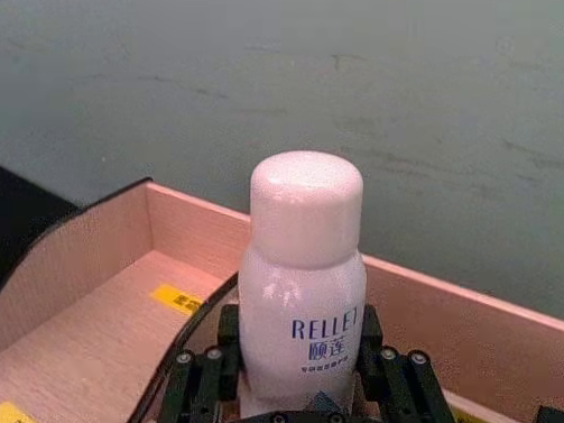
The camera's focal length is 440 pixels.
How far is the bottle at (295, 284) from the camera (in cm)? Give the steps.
Actual span ≈ 3.8 cm
Edge pixels: (239, 284), (364, 284)
Span in pixels = 364 − 239 = 125 px
Distance = focal length × actual span / span in pixels = 440 × 3.8 / 125 = 13.4 cm
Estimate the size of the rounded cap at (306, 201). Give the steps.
Actual span ≈ 3.4 cm
Edge pixels: (306, 152), (306, 267)
Span in pixels = 267 − 152 = 115 px
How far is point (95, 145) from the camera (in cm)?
47.6
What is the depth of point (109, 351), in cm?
23.8
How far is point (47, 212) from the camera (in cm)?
52.7
